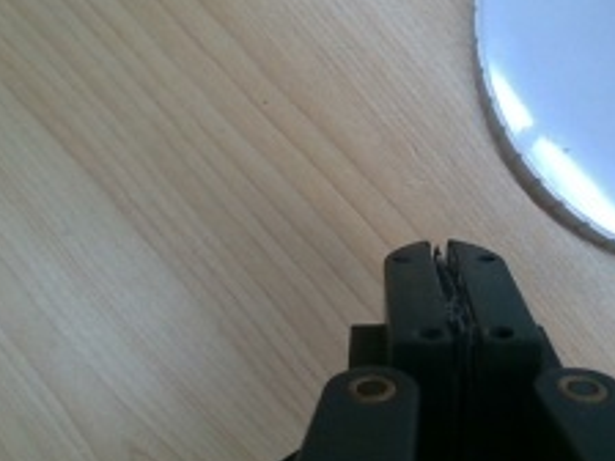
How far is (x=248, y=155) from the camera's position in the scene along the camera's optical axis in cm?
22.1

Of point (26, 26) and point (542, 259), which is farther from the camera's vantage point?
point (26, 26)

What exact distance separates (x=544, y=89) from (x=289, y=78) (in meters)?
0.089

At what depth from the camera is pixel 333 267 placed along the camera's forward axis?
0.692 feet

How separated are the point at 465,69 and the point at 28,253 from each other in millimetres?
176

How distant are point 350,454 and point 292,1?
19.1 centimetres

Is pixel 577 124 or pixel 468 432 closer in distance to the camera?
pixel 468 432

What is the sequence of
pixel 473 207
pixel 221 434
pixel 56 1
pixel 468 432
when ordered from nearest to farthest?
pixel 468 432, pixel 473 207, pixel 221 434, pixel 56 1

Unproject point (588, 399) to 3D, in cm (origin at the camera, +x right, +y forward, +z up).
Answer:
(3.3, 6.5, -2.0)

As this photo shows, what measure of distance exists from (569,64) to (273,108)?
0.102 meters

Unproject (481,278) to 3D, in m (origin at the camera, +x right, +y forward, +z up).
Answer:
(0.029, 0.098, -0.008)

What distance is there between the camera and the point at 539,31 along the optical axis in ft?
0.607

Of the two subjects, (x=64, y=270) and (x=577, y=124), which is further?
(x=64, y=270)

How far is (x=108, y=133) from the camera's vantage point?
23.5 cm

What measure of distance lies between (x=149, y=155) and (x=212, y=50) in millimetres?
45

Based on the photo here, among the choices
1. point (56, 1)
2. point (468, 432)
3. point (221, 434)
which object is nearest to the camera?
point (468, 432)

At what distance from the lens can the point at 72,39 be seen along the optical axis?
0.240 metres

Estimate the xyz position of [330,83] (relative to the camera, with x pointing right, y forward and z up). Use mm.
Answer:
(9, 214, 52)

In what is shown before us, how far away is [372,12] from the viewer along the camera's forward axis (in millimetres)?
211

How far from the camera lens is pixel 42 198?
0.242 m

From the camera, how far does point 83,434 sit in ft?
0.767

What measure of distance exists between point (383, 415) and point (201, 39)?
190mm

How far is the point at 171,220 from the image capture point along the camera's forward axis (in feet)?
0.747
